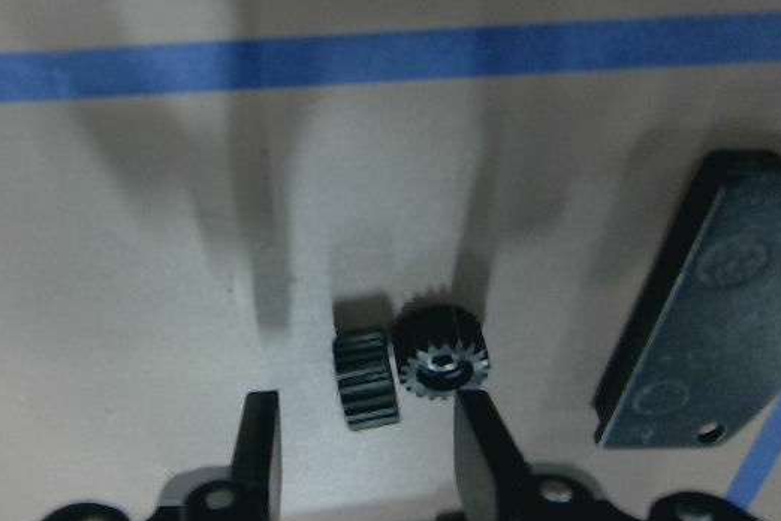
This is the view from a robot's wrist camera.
Q1. In the picture from the camera on the wrist, what's the up/down difference between the bearing gear located at (416, 364) and the gripper's direction line?
A1. Approximately 1.6 cm up.

Q2. Exercise: find the lateral displacement from the fingertips to the bearing gear located at (416, 364).
A2. 1.1 cm to the right, approximately.

Q3. So how far away from us is the bearing gear located at (416, 364) in this picture?
A3. It's 15.8 cm away.

